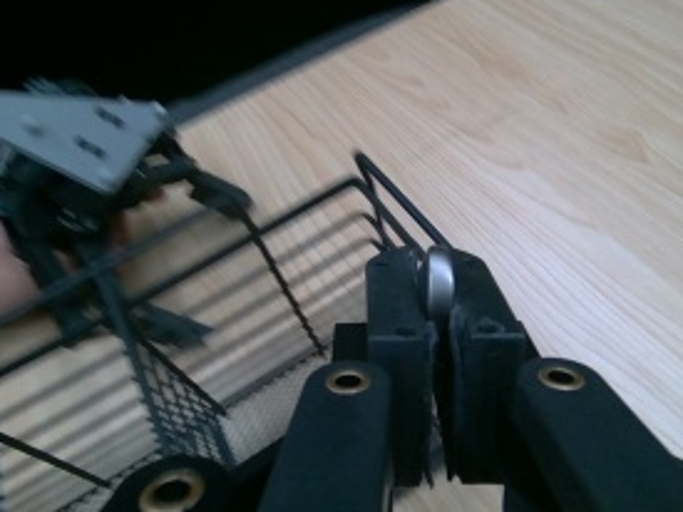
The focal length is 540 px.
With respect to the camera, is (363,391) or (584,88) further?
(584,88)

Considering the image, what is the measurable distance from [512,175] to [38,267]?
0.278m

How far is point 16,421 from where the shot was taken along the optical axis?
0.314 m

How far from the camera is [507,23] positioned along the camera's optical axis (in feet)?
1.435

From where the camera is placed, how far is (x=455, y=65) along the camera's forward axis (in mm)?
420

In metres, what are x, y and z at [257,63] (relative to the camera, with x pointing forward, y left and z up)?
(1.399, 0.214, 0.495)

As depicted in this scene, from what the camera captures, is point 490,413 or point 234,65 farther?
point 234,65

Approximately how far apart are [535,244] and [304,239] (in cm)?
14.3

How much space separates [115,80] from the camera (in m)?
1.337

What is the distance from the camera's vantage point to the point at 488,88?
0.396 metres

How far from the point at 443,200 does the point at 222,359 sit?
0.166 meters

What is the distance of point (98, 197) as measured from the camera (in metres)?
0.293

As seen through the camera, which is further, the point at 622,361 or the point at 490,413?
the point at 622,361

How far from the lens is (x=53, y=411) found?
0.312 meters

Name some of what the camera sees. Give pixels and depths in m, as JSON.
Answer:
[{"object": "utensil handle", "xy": [438, 282], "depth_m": 0.090}]

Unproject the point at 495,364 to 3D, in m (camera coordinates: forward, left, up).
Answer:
(0.075, -0.022, -0.015)

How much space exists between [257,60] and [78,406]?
1234 millimetres

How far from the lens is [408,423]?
0.254 feet
